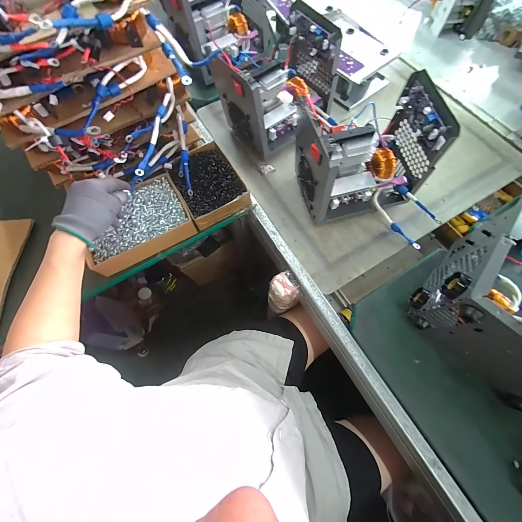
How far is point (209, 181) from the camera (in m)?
0.514
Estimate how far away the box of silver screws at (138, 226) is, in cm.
50.5
